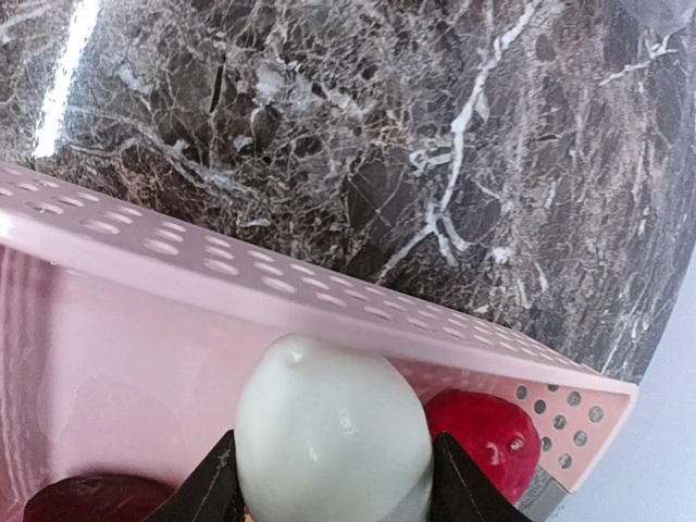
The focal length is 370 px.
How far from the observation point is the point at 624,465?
12.80 inches

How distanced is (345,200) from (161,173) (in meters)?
0.071

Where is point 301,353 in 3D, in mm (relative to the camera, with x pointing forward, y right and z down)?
(84, -8, 21)

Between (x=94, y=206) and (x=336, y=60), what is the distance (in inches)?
3.92

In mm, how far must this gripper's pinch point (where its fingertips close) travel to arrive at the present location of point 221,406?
78

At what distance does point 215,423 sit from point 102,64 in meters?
0.154

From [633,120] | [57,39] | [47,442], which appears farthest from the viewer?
[633,120]

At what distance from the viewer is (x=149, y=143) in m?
0.116

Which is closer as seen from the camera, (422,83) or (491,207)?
(422,83)

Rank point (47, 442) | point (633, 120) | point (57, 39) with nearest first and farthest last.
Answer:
point (57, 39)
point (47, 442)
point (633, 120)

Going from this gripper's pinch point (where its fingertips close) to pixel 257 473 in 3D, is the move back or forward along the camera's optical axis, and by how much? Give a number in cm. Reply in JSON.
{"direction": "back", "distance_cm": 2.2}

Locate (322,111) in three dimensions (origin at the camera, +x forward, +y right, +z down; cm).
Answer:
(13.3, -0.6, -5.6)

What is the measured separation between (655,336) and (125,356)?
46.3cm

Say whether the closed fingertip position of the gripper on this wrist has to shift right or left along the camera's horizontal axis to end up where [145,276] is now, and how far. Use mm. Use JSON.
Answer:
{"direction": "left", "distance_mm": 28}

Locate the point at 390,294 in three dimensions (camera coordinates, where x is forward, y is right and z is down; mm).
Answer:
(147, 21, 13)

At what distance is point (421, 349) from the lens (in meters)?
0.073

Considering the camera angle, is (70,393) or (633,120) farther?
(633,120)

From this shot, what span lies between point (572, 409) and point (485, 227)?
10.7cm

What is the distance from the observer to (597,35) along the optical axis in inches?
6.44

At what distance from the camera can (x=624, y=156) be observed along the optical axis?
0.198 m

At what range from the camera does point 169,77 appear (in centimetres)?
11.1

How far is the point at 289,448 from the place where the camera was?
0.234 feet

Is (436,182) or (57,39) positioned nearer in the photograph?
(57,39)

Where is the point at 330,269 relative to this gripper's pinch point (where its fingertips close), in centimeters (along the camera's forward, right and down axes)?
(5.9, -0.4, -4.9)

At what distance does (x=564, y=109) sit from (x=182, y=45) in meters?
0.192

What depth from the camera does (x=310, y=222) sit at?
0.144 m

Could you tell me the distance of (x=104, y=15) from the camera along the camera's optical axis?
95 millimetres
